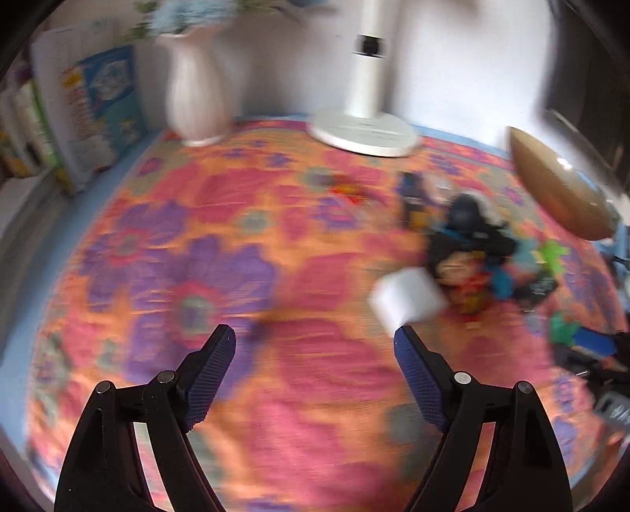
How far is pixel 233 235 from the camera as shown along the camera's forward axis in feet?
0.58

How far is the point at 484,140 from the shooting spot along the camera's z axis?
0.39 m

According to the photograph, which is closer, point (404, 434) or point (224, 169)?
point (404, 434)

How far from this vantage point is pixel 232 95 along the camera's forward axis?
256mm

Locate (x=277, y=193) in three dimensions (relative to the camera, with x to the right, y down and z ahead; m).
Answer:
(-0.031, -0.062, 0.209)

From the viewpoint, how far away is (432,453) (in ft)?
0.29

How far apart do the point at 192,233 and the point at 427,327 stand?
183 millimetres

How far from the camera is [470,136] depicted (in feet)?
1.27

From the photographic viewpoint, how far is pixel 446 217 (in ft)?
0.58

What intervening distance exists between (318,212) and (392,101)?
333 mm

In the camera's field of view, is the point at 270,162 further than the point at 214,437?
Yes

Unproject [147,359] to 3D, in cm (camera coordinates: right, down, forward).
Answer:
(-9.8, 5.7, 11.1)

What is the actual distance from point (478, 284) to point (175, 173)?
0.30m

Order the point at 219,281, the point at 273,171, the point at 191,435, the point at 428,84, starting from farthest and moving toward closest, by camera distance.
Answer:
the point at 428,84, the point at 273,171, the point at 219,281, the point at 191,435

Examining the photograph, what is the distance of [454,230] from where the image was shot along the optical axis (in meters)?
0.17

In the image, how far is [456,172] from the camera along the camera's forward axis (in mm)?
261

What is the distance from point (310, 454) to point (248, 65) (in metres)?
0.49
